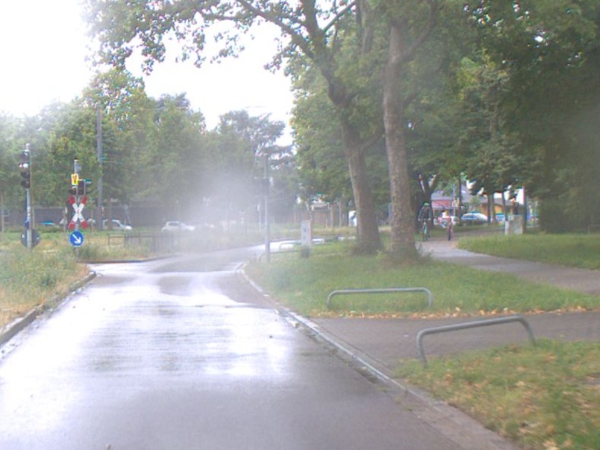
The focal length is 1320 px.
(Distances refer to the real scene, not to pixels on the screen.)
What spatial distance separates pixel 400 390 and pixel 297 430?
285 centimetres

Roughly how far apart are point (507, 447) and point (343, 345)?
776cm

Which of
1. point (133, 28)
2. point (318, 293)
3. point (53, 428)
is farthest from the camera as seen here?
point (133, 28)

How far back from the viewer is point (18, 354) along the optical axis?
49.8 ft

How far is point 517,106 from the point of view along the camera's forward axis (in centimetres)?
4227

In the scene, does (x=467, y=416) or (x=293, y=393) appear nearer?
(x=467, y=416)

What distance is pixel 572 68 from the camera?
38538 millimetres

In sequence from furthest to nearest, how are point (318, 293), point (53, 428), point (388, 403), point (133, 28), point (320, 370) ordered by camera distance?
point (133, 28) > point (318, 293) > point (320, 370) > point (388, 403) > point (53, 428)

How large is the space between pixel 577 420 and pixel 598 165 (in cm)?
3440

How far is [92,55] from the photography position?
123ft

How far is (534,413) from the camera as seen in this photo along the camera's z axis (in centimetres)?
1055

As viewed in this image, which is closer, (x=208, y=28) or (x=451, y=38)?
(x=451, y=38)

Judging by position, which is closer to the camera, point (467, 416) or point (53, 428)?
point (53, 428)

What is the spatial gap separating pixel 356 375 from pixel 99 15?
2334 centimetres

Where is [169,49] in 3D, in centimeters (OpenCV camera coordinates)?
(-398, -511, 4016)

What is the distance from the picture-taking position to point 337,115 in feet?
134

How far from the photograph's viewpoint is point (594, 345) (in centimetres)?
1502

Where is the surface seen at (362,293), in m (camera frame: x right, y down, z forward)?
(1.09, 1.15, 23.49)

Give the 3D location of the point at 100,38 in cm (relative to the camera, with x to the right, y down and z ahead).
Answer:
(-566, -506, 3722)

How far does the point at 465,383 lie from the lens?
40.5ft

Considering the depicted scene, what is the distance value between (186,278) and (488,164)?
112ft

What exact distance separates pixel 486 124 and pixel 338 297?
48.1 metres

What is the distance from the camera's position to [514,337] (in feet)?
49.9
